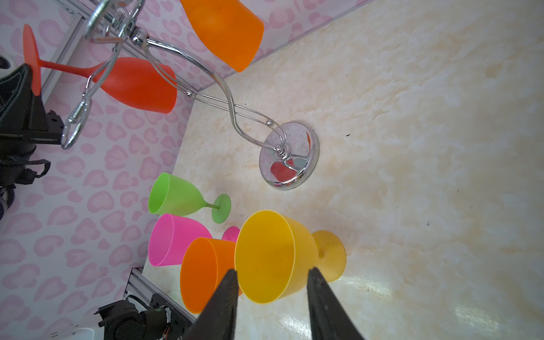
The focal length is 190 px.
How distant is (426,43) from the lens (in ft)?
1.06

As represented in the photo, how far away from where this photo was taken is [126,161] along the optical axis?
71.2 cm

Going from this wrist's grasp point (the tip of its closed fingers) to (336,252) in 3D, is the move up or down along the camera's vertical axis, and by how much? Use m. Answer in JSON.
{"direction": "down", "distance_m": 0.072}

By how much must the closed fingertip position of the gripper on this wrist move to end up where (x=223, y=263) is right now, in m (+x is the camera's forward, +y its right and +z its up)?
(0.141, -0.057, -0.057)

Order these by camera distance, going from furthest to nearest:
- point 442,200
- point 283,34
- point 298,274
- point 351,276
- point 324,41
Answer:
point 283,34 → point 324,41 → point 351,276 → point 442,200 → point 298,274

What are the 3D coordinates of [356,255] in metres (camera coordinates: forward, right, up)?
(0.291, 0.131, -0.121)

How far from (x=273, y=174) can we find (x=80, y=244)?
2.226 ft

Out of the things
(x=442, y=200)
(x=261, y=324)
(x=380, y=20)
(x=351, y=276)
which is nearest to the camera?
(x=442, y=200)

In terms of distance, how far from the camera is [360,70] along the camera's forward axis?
38.5cm

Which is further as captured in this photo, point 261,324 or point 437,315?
point 261,324

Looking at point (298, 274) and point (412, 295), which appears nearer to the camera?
point (298, 274)

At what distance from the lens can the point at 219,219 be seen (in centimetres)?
50.4

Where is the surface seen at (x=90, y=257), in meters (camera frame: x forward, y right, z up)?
(0.626, -0.592, -0.265)

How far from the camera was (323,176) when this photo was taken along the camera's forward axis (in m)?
0.36

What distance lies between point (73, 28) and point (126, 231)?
2.094 ft

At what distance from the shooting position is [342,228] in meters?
0.32

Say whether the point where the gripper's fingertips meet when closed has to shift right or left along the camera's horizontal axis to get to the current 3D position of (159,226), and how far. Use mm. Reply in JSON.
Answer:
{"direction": "left", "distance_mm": 207}

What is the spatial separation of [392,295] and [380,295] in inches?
0.59

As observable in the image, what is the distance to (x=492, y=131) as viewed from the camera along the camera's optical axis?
0.796 ft

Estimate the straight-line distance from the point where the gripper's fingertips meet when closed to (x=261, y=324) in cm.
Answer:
33.2

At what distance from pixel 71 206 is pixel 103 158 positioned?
0.17m

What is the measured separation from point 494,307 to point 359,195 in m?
0.17

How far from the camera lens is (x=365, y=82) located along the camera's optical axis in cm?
37.1

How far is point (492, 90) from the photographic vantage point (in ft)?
0.83

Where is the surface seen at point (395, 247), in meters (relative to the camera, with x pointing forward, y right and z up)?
(0.265, 0.175, -0.099)

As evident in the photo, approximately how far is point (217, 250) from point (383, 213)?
24.5 centimetres

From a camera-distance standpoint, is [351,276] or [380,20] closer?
[351,276]
